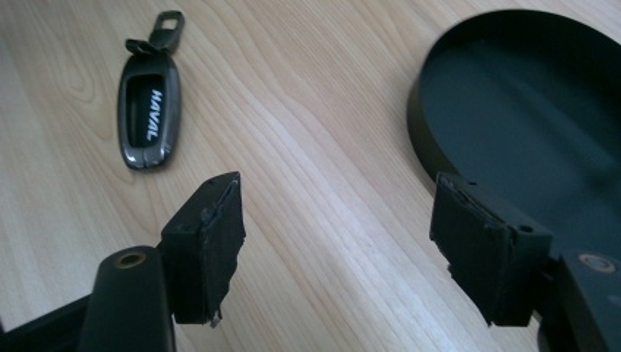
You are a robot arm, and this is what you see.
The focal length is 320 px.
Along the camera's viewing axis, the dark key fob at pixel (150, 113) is 21.1 centimetres out.
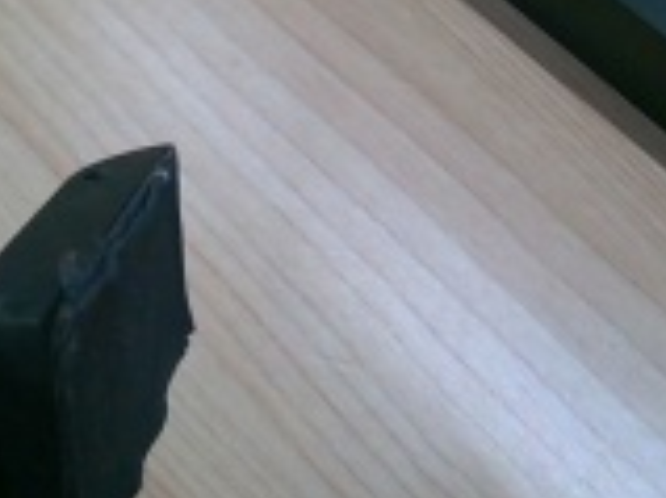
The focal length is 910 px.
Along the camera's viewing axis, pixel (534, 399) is 19.0 centimetres out.
